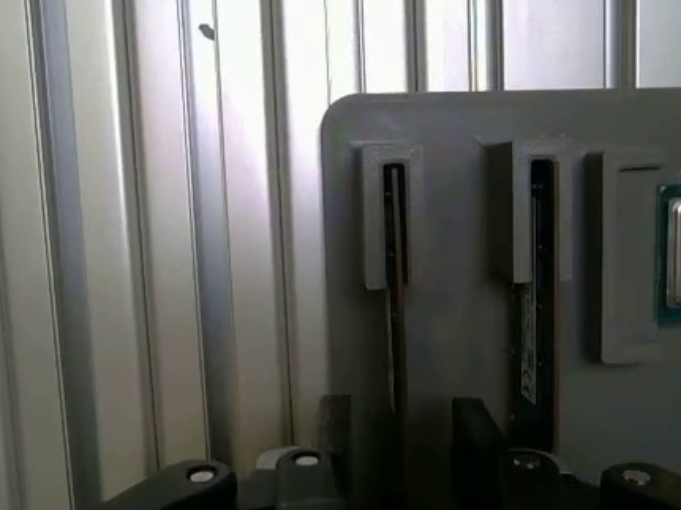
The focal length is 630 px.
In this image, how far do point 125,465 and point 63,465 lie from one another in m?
0.017

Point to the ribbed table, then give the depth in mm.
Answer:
[41,180], 173 mm

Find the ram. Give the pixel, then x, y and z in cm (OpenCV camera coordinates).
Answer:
[394,273], at (1.4, 0.5, 16.4)

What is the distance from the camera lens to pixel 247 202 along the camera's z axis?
0.176 metres

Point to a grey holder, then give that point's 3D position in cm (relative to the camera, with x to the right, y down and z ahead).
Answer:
(484, 127), at (3.9, -3.4, 16.7)

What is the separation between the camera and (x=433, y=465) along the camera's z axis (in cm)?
17.9

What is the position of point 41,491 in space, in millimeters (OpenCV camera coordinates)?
(-86, 69, 182)

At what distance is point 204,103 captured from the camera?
0.565 ft

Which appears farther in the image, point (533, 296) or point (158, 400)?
point (158, 400)

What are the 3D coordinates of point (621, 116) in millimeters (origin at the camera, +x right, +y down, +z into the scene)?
(77, -38, 168)

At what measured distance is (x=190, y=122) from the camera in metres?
0.173

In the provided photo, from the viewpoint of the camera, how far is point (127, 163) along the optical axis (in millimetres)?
173

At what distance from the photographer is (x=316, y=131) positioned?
0.572ft

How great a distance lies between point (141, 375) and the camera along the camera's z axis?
180mm

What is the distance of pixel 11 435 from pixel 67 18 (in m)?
0.118

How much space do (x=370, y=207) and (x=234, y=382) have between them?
67 millimetres

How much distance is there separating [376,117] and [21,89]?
0.317 ft

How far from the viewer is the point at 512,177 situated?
152mm
